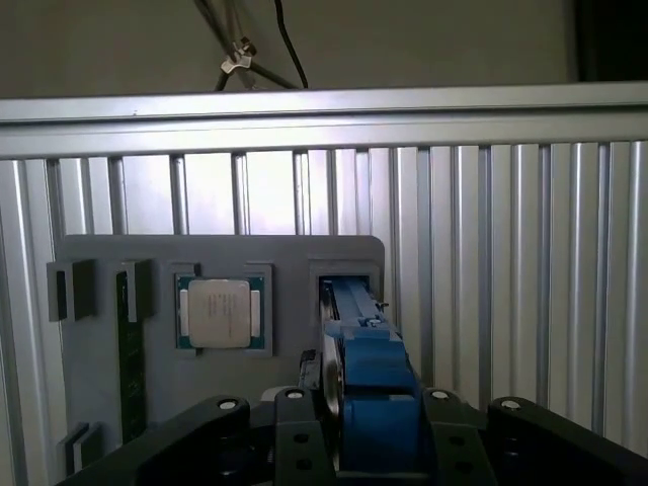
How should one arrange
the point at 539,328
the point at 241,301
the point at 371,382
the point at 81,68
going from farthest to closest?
1. the point at 81,68
2. the point at 539,328
3. the point at 241,301
4. the point at 371,382

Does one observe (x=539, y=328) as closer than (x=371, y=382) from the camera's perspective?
No

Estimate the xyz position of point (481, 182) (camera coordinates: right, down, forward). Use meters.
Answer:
(0.105, -0.044, 0.265)

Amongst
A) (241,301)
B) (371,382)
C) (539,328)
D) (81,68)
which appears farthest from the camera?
(81,68)

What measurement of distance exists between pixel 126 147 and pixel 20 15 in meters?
1.168

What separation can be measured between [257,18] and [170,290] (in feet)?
3.258

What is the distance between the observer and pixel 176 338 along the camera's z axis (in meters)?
0.251

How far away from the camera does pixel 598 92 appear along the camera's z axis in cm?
26.1

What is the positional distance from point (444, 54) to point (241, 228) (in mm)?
990

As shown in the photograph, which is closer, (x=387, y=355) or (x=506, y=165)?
(x=387, y=355)

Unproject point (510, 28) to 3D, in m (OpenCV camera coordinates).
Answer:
(0.491, -0.577, 1.041)

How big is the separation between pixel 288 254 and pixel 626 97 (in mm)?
245

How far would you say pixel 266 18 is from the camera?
3.358 feet

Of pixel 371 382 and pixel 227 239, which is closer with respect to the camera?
pixel 371 382

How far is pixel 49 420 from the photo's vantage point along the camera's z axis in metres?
0.260

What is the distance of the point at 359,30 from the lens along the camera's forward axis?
1031mm

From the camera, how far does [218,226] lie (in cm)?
26.0

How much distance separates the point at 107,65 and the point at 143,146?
3.259 ft

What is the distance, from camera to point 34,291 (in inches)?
10.11

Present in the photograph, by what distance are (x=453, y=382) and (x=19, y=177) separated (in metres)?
0.312

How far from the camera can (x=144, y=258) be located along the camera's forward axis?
0.250 m

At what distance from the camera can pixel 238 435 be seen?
10.3 cm

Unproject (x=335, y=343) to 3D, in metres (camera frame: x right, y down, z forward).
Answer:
(0.004, 0.033, 0.138)
